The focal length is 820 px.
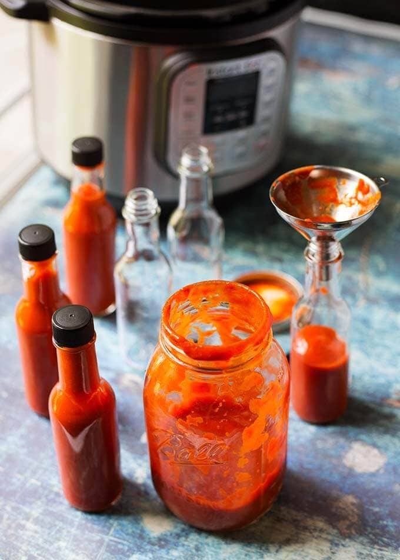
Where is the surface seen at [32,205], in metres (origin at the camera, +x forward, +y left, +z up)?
(1.28, 0.26, 0.12)

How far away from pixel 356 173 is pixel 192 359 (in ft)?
0.92

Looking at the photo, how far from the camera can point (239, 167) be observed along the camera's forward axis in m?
1.20

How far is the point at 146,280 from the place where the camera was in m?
1.07

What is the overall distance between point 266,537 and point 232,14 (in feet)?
2.12

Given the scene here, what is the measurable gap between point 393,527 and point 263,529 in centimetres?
13

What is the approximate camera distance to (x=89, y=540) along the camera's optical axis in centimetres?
82

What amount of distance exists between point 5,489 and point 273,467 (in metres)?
0.29

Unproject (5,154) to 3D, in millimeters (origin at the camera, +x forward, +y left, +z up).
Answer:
(1451, 346, 223)

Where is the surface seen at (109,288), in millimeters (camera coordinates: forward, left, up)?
(1077, 120, -11)

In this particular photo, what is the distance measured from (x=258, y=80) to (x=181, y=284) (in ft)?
1.00

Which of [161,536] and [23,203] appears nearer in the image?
[161,536]

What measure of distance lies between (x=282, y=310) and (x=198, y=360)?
37 centimetres

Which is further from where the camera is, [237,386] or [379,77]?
[379,77]

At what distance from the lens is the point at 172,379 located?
2.56ft

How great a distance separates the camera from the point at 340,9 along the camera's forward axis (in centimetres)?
167

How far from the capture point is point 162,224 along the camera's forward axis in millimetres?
1245

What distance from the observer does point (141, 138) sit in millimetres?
1131

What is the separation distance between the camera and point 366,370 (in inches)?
39.8

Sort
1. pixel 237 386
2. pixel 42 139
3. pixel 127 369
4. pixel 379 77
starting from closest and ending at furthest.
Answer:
pixel 237 386, pixel 127 369, pixel 42 139, pixel 379 77

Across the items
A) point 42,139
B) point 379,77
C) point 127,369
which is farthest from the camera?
point 379,77

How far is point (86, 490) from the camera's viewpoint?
833mm

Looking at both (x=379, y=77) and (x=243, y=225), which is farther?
(x=379, y=77)
